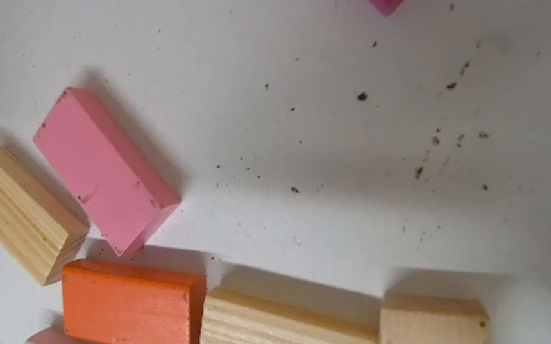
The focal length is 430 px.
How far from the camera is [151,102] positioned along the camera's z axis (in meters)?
0.169

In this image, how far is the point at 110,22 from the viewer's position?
0.561 feet

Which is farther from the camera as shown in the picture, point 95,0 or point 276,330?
point 95,0

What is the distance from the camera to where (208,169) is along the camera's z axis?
6.47 inches

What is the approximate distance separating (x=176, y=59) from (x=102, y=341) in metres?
0.109

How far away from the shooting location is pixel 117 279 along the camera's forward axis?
15.9 centimetres

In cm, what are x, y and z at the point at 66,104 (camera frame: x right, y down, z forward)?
(-8.2, -2.5, 16.1)

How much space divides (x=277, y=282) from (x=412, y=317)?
0.047m

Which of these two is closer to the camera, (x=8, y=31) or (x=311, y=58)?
(x=311, y=58)

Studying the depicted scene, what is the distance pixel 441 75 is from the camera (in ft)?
0.482

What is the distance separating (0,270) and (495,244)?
0.680ft

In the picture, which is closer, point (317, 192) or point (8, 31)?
point (317, 192)

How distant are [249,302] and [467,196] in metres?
0.077

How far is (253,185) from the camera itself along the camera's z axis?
160 mm

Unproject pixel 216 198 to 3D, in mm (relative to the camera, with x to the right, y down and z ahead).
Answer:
(-23, 10, 164)

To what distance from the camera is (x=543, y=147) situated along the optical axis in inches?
5.57

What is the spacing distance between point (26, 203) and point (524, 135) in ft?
0.596

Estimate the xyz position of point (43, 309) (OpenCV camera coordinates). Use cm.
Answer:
(-11.0, 6.0, 18.5)

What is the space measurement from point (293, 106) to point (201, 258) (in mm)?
64

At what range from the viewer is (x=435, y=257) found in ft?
0.486

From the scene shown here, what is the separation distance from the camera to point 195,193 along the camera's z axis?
0.544ft
